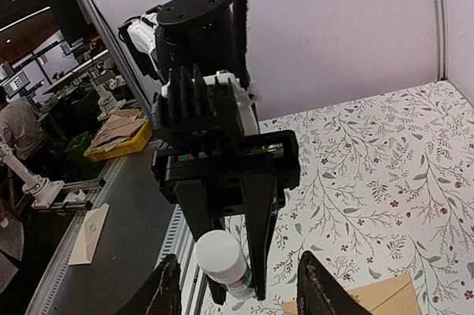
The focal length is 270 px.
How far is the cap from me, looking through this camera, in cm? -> 10.2 cm
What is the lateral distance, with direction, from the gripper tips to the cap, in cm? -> Left: 0.7 cm
